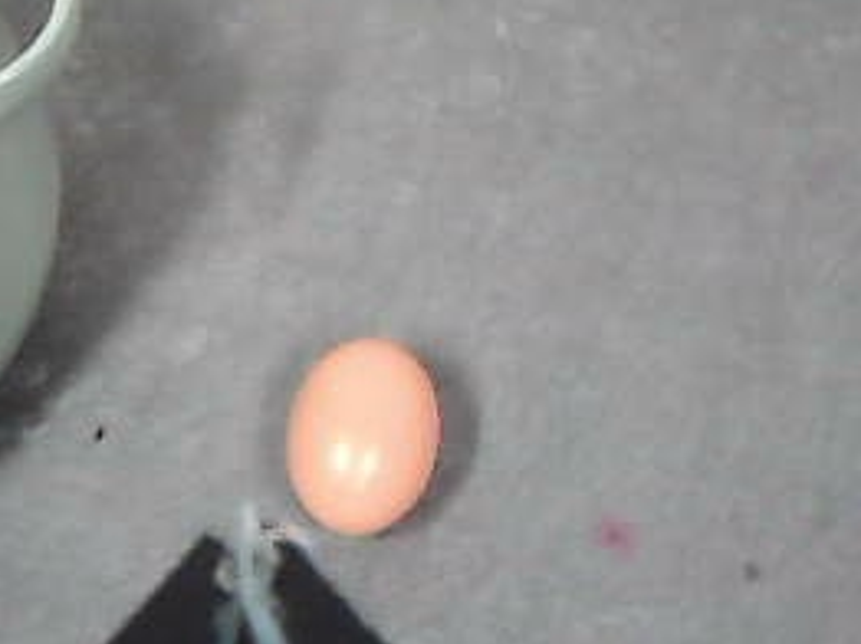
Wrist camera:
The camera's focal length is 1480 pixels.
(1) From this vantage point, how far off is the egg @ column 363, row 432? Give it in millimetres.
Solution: About 406 millimetres.
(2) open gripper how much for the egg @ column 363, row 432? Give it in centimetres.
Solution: About 4.3 centimetres.
